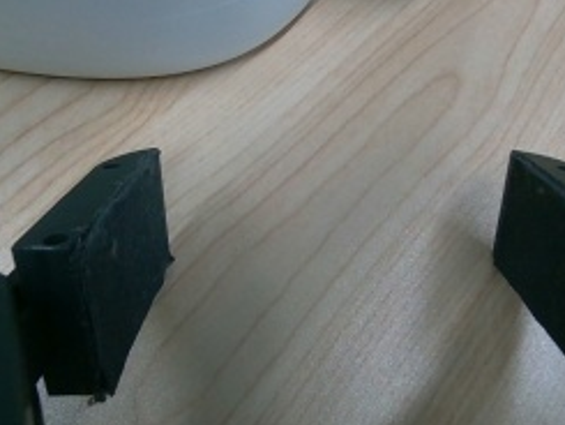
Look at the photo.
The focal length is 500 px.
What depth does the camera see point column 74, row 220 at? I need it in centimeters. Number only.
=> 7.1
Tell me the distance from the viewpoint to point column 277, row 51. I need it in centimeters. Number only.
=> 12.7
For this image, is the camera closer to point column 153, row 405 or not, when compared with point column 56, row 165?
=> Yes.
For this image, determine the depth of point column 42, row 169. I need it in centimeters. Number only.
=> 11.4
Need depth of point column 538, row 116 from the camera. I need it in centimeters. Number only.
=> 11.8
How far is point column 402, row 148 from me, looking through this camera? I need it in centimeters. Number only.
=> 11.5
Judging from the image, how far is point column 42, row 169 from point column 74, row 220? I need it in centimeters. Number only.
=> 5.1
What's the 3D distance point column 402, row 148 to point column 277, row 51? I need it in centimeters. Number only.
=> 4.1
